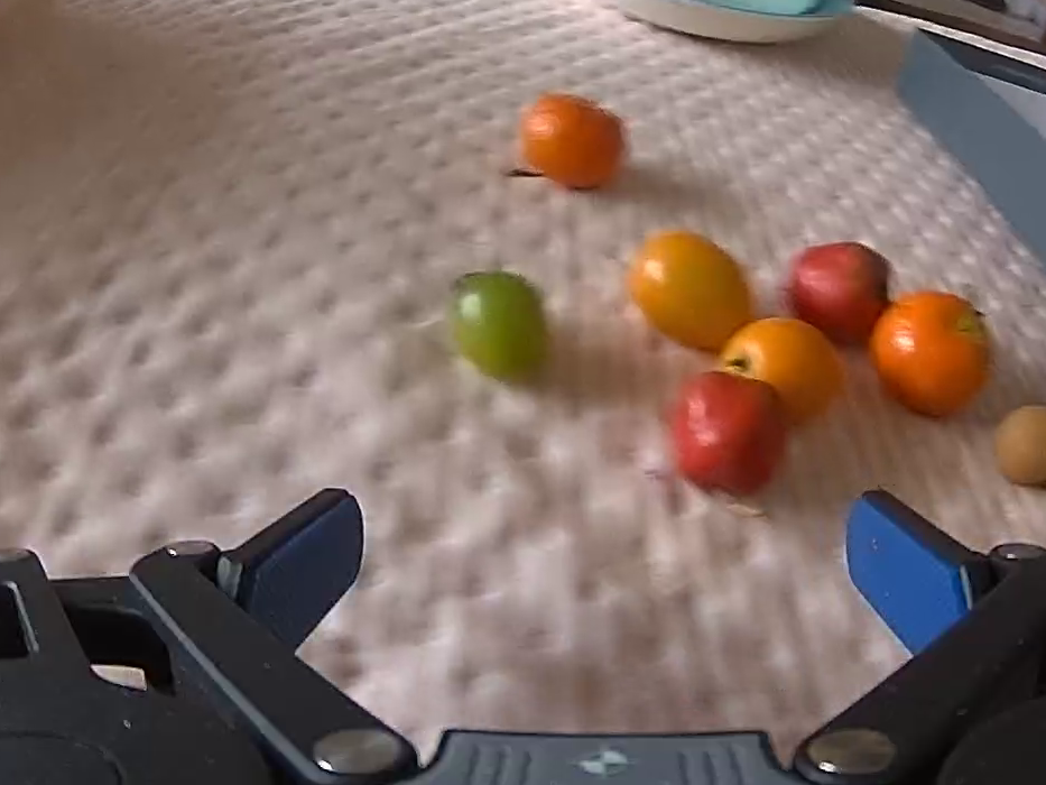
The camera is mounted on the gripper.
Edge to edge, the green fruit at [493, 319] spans 1.1 inches.
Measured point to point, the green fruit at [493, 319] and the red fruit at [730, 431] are 2.7 inches apart.
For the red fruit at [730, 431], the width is 1.2 inches.
